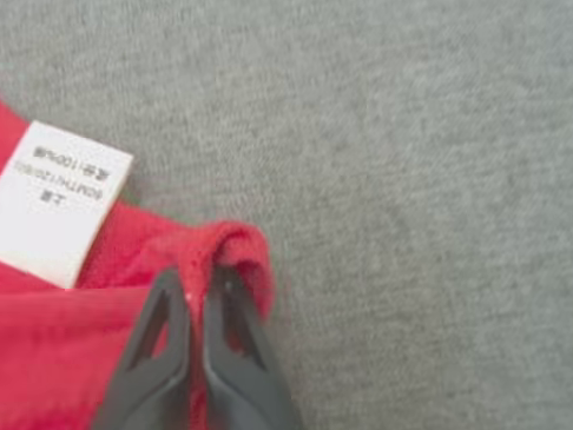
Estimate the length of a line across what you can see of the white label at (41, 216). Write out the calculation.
Real size ~ 3.6 cm
Opposite edges: (16, 267), (82, 137)
Size in the image = sqrt((82 - 16)**2 + (267 - 137)**2) = 146 px
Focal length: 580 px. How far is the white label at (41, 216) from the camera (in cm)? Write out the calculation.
Depth = focal length * real size / size in the image = 580 * 3.6 / 146 = 14.3 cm
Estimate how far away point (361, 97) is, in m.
0.14
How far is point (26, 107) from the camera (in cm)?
15.6
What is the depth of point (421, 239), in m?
0.12
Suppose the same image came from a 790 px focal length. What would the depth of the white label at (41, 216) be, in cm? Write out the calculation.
Depth = focal length * real size / size in the image = 790 * 3.6 / 146 = 19.5 cm
